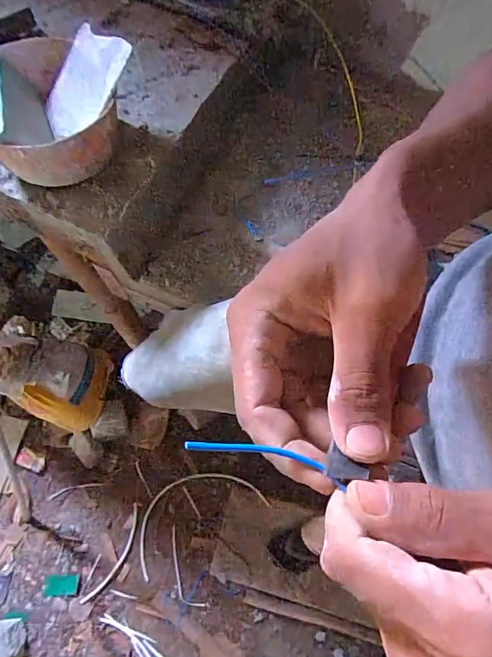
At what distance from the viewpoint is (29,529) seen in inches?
48.05

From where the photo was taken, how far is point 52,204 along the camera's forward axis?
55.2 cm

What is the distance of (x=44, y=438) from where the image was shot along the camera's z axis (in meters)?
1.295

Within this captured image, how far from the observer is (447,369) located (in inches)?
12.99

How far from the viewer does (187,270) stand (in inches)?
24.73

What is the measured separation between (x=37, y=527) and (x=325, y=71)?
1347 millimetres

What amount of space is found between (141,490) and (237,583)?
394 millimetres

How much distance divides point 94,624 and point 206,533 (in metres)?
0.377

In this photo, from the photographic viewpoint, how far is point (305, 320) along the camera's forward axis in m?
0.190

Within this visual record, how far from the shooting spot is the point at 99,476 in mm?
1288

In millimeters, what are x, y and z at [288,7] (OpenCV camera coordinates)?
(64, -481, 658)

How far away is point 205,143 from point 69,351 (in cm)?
74.9

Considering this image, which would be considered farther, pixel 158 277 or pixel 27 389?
pixel 27 389

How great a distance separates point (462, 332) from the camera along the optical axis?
0.328 metres

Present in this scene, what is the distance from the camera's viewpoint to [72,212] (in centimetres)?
54.9

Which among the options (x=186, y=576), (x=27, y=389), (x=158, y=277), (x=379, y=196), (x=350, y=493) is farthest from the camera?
(x=186, y=576)

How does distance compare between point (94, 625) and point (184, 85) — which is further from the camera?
point (94, 625)

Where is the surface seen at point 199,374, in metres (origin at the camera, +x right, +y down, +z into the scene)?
(-0.059, 0.060, 0.536)

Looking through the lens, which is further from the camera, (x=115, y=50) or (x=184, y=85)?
(x=184, y=85)

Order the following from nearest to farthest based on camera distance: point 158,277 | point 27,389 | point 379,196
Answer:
point 379,196 < point 158,277 < point 27,389

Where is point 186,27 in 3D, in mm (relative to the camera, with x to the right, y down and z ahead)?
(-88, -440, 643)

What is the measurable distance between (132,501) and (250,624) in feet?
1.598

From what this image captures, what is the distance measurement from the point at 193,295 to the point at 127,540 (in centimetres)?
94.8
